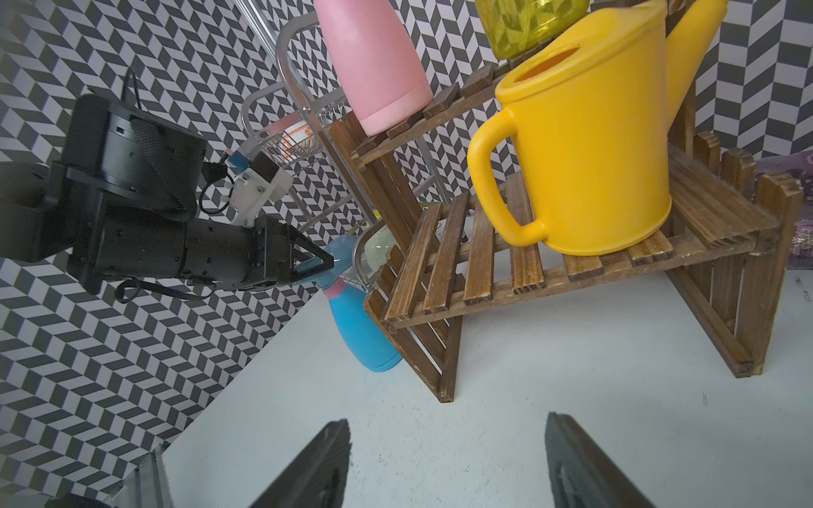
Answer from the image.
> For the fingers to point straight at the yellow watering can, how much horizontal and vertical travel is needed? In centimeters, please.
8.0 right and 9.3 up
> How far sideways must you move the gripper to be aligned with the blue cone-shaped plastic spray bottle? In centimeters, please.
8.4 left
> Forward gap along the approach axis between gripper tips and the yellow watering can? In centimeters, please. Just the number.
10.3
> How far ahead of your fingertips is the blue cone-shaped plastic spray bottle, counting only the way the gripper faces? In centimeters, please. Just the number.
25.2
